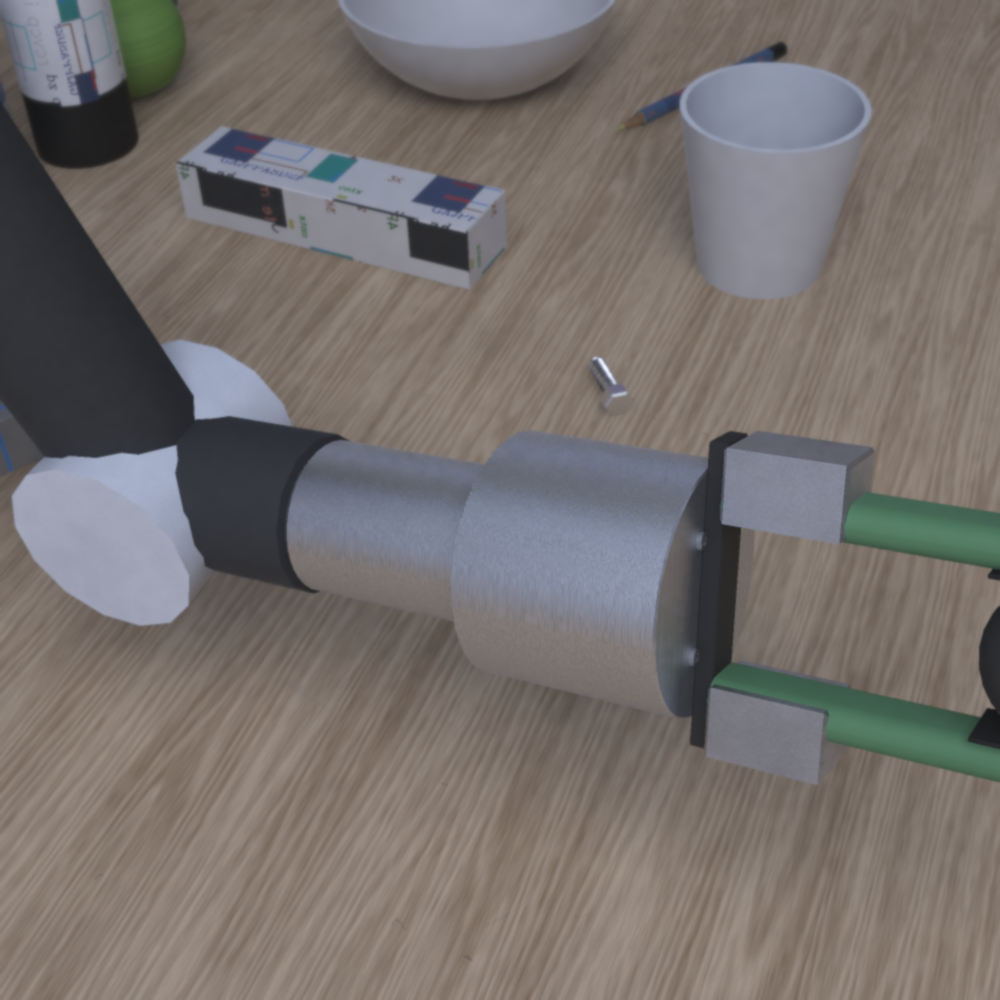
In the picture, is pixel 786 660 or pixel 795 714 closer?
pixel 795 714

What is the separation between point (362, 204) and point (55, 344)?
0.338 m

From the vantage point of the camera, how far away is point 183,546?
1.557 feet

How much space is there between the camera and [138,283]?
0.778m

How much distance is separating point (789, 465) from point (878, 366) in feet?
1.118

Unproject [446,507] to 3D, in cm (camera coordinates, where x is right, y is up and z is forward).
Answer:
(-1.6, -0.2, 43.4)

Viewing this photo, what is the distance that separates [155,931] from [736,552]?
0.234 m

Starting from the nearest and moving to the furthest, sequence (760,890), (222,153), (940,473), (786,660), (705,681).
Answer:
(705,681) < (760,890) < (786,660) < (940,473) < (222,153)

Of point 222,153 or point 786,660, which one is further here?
point 222,153

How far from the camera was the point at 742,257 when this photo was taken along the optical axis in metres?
0.732

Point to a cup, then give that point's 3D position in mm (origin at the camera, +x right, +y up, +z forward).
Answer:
[769,192], at (126, 144, 697)

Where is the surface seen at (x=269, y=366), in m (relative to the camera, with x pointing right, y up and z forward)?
(-0.111, 0.065, 0.721)

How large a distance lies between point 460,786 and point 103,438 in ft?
0.579

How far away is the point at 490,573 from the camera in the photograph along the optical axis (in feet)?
1.345

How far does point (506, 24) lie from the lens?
0.973 m

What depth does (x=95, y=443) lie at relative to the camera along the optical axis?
1.538 feet

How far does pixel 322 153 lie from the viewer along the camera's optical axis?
801 millimetres

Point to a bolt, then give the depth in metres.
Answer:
(610, 388), 0.679 metres

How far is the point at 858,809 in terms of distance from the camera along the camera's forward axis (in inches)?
20.47
